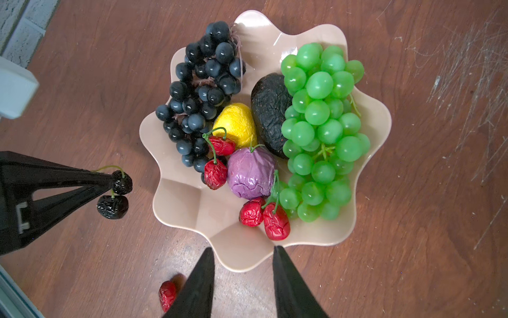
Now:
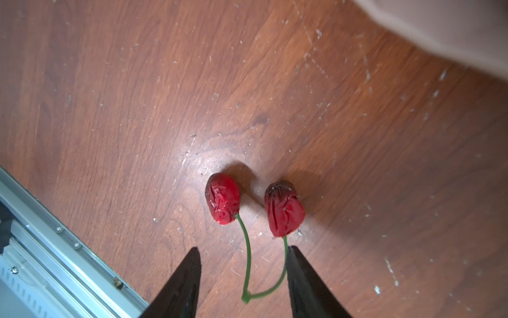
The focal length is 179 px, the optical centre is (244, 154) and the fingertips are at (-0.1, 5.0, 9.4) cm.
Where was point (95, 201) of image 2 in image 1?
[91, 312]
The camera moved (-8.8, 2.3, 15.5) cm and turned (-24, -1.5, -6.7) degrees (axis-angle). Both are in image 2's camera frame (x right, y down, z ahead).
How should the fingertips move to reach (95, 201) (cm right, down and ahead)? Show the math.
Match in image 1: (91, 312)
Lens distortion: small, but non-square pixels can throw off triangulation
Estimated depth ≈ 17.8 cm
Right of the camera ≈ -14.9 cm
Down from the camera ≈ 4.3 cm
From the fingertips = (right, down, depth) - fingertips = (-14.9, 4.3, 17.8) - (-0.1, 5.0, 9.4) = (-14.8, -0.7, 8.4) cm
Between the fingers? no
